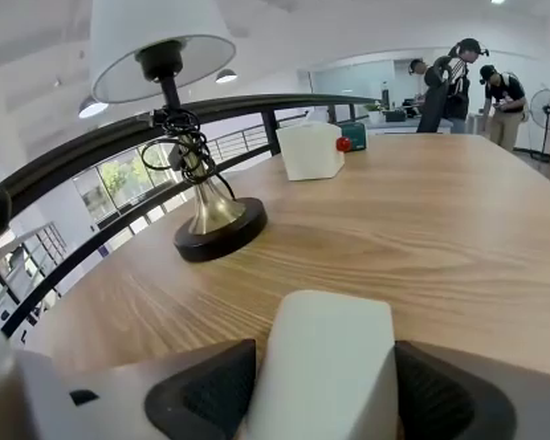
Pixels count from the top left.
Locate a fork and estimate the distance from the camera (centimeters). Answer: Not in frame
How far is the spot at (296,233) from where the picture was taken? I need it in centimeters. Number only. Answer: 24.1
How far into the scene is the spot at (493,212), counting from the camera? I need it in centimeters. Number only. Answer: 15.7
